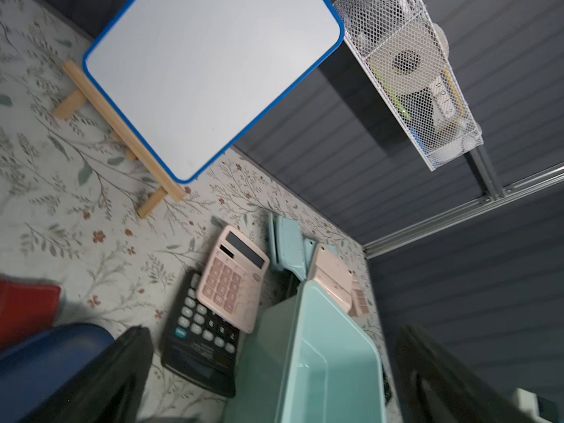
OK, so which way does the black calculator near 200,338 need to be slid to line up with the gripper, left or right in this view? Right.
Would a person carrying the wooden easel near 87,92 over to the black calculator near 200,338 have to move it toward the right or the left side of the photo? Right.
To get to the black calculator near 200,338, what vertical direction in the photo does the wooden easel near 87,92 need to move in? Down.
